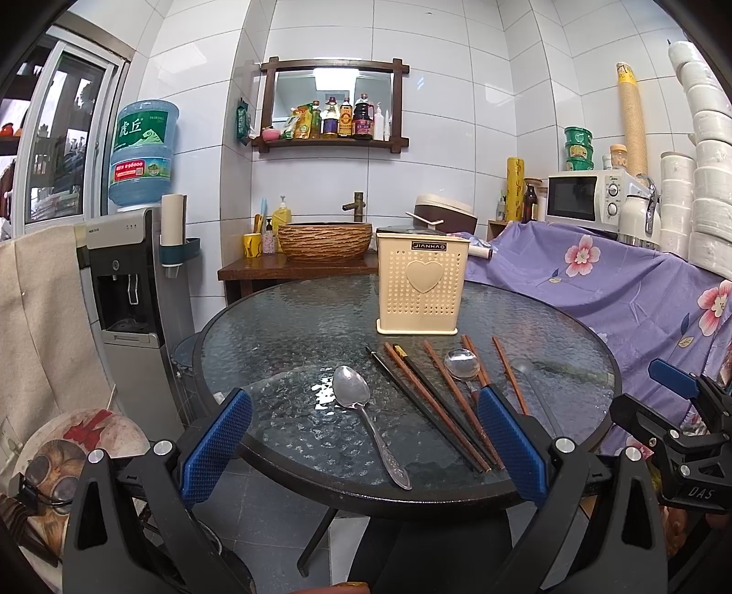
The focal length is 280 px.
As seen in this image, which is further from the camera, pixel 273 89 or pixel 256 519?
pixel 273 89

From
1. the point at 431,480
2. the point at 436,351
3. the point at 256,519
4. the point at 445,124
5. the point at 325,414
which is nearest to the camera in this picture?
the point at 431,480

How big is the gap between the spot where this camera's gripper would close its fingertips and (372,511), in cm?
12.4

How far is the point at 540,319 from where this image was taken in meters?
0.527

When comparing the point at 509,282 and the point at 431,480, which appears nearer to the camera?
the point at 431,480

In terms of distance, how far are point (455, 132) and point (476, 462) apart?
1.577 meters

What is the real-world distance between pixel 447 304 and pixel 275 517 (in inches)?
33.02

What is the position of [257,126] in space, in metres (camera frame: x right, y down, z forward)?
(-0.548, -0.921, 1.137)

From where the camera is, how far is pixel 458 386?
30.6 centimetres

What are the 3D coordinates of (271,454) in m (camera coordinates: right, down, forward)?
(-0.078, 0.123, 0.203)

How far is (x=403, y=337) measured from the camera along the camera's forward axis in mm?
441

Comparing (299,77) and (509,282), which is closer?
(509,282)

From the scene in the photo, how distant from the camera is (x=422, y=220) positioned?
3.494 feet

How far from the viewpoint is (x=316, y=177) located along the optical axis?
1283 mm

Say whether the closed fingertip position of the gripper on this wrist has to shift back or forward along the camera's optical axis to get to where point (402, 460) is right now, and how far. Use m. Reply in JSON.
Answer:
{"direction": "forward", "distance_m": 0.075}

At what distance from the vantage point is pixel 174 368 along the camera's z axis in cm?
80.2

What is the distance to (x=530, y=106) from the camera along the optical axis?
42.55 inches

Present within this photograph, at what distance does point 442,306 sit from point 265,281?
2.510ft

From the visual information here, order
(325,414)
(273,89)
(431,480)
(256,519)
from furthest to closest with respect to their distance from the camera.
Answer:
1. (273,89)
2. (256,519)
3. (325,414)
4. (431,480)

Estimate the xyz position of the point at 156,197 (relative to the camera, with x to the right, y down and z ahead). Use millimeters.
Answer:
(-739, -389, 733)

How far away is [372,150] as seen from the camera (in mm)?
1266

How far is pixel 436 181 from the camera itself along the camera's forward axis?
1.348m

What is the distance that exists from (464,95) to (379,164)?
696mm

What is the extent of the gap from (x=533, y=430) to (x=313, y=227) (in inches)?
38.01

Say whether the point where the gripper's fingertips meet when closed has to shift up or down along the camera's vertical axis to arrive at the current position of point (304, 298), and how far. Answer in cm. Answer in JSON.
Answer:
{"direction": "up", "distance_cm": 5.5}

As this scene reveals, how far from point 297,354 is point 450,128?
4.816ft

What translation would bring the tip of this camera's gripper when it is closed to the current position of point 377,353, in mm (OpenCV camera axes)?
(17, 30, 257)
